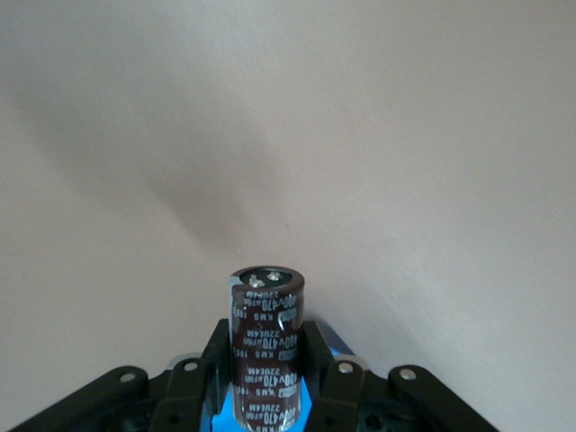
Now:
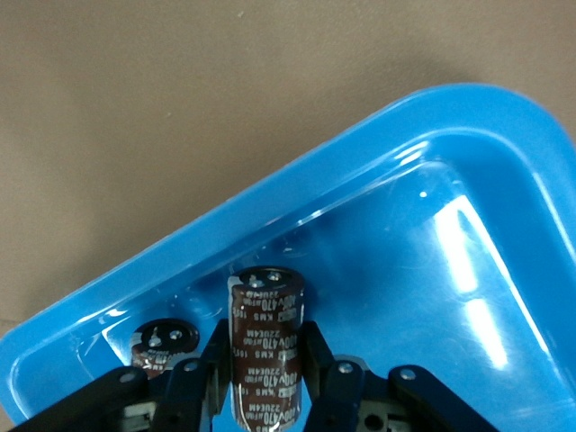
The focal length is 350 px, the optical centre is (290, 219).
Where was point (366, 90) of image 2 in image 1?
hidden
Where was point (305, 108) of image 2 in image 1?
hidden
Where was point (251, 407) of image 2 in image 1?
moved
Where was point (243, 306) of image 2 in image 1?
moved
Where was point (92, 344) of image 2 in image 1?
out of view
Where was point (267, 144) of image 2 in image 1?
hidden
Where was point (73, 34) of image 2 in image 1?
[100, 316]
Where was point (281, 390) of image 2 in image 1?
moved
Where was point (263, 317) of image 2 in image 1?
moved
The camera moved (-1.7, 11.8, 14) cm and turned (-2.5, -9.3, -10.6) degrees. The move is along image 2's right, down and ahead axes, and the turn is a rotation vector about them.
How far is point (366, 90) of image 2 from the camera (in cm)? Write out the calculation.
In image 1: hidden, so can't triangulate
Depth by eye ≈ 13.3 cm
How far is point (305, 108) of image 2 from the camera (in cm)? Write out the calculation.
In image 1: hidden, so can't triangulate
Depth by eye ≈ 13.9 cm
